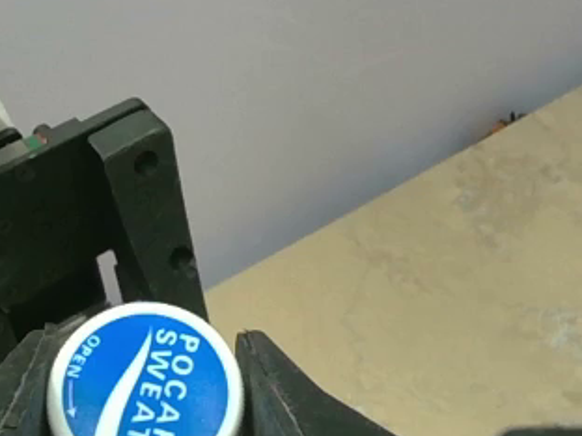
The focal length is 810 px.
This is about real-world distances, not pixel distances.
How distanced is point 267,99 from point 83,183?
0.508 meters

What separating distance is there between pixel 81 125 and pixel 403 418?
47.4 cm

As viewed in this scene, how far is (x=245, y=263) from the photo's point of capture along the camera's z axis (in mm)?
821

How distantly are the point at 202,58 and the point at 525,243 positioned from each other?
31.4cm

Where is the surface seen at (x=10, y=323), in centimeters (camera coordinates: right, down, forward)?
(-8.3, 3.1, 23.2)

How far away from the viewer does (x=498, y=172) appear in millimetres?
793

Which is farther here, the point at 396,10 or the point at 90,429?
the point at 396,10

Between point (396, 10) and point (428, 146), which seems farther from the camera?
point (428, 146)

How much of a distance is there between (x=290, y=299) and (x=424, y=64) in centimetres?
25.1

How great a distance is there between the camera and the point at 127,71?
65.1 cm

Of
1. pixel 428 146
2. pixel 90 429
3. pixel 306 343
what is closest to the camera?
pixel 90 429

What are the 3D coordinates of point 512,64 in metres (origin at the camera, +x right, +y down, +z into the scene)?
(0.211, -0.151, 0.820)

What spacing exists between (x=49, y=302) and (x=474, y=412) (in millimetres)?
453

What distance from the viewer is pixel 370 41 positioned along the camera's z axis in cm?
73.5

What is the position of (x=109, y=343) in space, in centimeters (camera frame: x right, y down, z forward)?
(-2.7, 1.8, 11.7)

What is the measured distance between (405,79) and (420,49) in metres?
0.031

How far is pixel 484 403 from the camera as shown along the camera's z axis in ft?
2.077

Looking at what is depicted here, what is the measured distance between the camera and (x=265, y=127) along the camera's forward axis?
74.0 centimetres

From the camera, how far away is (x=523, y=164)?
79.0 centimetres

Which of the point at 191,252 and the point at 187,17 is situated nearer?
the point at 191,252

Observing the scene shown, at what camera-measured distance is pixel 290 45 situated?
27.67 inches

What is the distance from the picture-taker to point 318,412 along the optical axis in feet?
0.325

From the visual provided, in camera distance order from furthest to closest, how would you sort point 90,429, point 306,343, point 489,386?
point 306,343
point 489,386
point 90,429
